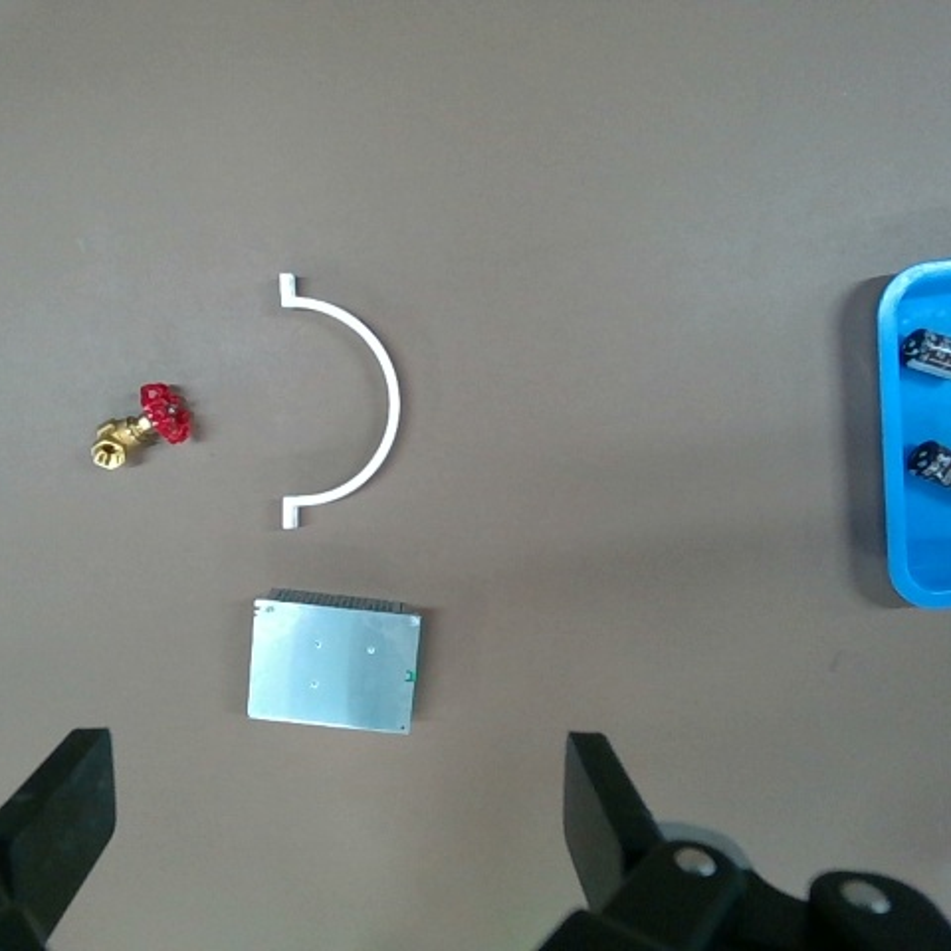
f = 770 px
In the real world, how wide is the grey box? roughly 131 mm
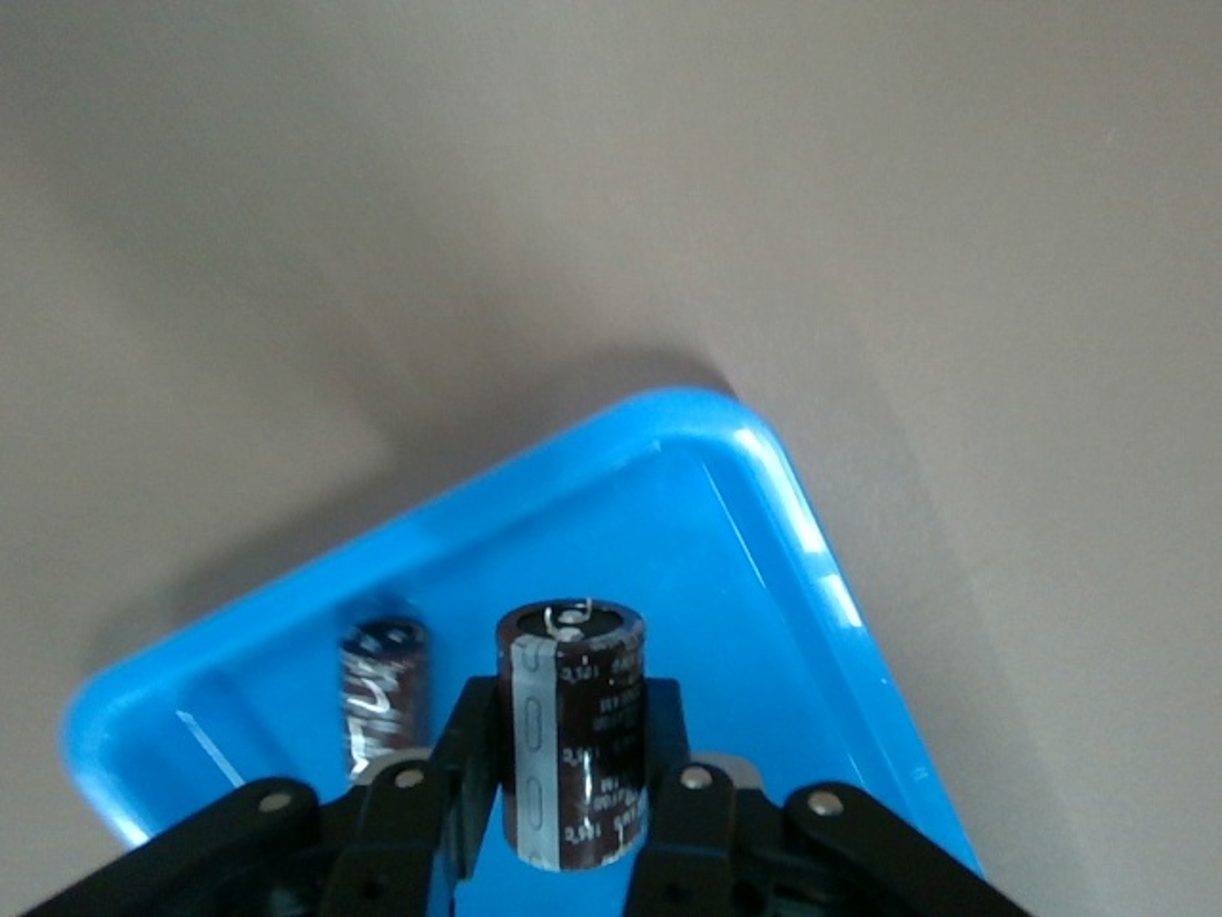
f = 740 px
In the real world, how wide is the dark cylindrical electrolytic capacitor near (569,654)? roughly 25 mm
